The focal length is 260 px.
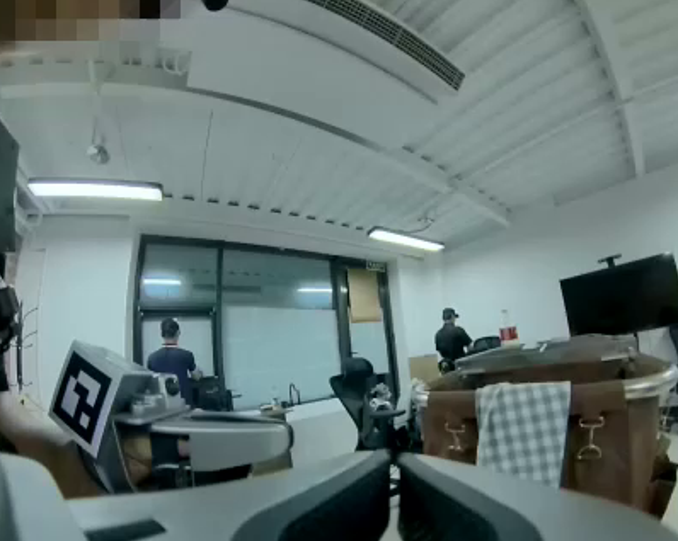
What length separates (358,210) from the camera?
3391mm

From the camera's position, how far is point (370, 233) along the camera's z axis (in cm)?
294.9

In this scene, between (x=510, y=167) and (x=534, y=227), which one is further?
(x=534, y=227)

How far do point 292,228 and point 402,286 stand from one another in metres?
1.893

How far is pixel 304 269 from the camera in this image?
382.4 centimetres

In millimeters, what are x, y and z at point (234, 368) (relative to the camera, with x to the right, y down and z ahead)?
(-1296, 1123, 2936)

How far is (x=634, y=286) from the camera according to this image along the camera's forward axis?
1484mm

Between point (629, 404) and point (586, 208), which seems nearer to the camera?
point (629, 404)

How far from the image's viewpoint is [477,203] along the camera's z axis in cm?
275.4

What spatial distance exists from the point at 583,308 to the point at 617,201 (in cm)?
144.9

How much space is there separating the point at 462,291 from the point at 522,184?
1.862 m

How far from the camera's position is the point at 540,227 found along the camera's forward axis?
109.98 inches

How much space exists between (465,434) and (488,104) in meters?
2.376

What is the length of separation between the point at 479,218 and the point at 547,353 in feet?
11.395

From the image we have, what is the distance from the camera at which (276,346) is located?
3254mm

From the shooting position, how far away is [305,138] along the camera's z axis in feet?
7.286

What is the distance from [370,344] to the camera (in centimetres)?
382.4

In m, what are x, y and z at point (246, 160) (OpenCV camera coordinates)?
(-0.888, -1.040, 2.432)

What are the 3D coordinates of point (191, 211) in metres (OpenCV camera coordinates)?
(-1.683, -0.700, 2.898)

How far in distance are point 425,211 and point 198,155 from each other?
267.0cm

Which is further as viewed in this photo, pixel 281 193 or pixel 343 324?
pixel 343 324

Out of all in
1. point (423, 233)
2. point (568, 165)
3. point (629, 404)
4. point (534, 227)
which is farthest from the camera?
point (423, 233)

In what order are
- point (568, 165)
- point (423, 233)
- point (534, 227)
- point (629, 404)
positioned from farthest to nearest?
point (423, 233) → point (534, 227) → point (568, 165) → point (629, 404)
